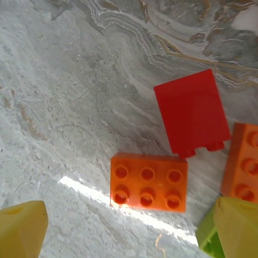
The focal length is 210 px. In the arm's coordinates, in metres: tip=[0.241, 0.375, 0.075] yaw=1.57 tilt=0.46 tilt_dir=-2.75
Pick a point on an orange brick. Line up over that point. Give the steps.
Orange brick: at (149, 188)
Spot straight below the gripper: (141, 184)
Offset right in the picture: about 0.005 m
Offset up in the picture: about -0.002 m
Picture right, in the arm's axes = (cos(yaw), sin(yaw)) = (cos(1.57), sin(1.57)) = (0.001, 1.000)
Picture up, in the arm's axes = (-sin(yaw), cos(yaw)) = (-1.000, 0.001)
Move = offset right * picture right + offset up * picture up = 0.005 * (0.001, 1.000) + (-0.002) * (-1.000, 0.001) = (0.002, 0.005) m
New position = tip + move = (0.241, 0.375) + (0.002, 0.005) = (0.243, 0.380) m
Length of the move = sqrt(0.002^2 + 0.005^2) = 0.005 m
Already lined up (within 0.02 m)? 0.005 < 0.02, so yes
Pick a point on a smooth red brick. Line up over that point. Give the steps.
Smooth red brick: at (192, 112)
Spot straight below the gripper: (141, 184)
Offset right in the picture: about 0.030 m
Offset up in the picture: about 0.043 m
Picture right, in the arm's axes = (cos(yaw), sin(yaw)) = (cos(1.57), sin(1.57)) = (0.001, 1.000)
Picture up, in the arm's axes = (-sin(yaw), cos(yaw)) = (-1.000, 0.001)
Move = offset right * picture right + offset up * picture up = 0.030 * (0.001, 1.000) + 0.043 * (-1.000, 0.001) = (-0.043, 0.030) m
New position = tip + move = (0.241, 0.375) + (-0.043, 0.030) = (0.198, 0.405) m
Length of the move = sqrt((-0.043)^2 + 0.030^2) = 0.052 m
Already lined up (within 0.02 m)? 0.052 >= 0.02, so no
